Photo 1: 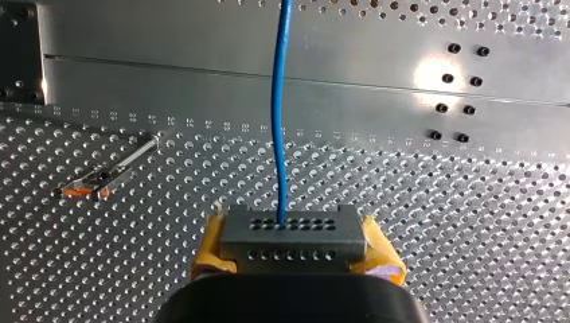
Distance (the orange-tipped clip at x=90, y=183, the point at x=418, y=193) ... 337 mm.
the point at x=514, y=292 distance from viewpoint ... 504 mm.
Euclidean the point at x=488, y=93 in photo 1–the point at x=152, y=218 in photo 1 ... 395 mm.
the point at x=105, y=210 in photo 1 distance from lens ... 466 mm.
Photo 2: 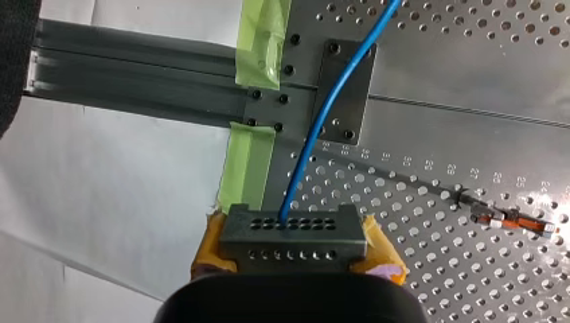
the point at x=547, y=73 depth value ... 358 mm.
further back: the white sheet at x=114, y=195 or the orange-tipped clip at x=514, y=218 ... The white sheet.
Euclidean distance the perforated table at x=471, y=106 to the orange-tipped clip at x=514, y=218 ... 174 mm.
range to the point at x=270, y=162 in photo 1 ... 453 mm.
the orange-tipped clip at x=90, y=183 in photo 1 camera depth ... 307 mm.
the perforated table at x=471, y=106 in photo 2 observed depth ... 375 mm.
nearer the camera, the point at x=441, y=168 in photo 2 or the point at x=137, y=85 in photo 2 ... The point at x=441, y=168 in photo 2.
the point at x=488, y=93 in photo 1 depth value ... 429 mm.
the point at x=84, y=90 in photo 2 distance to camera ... 487 mm.
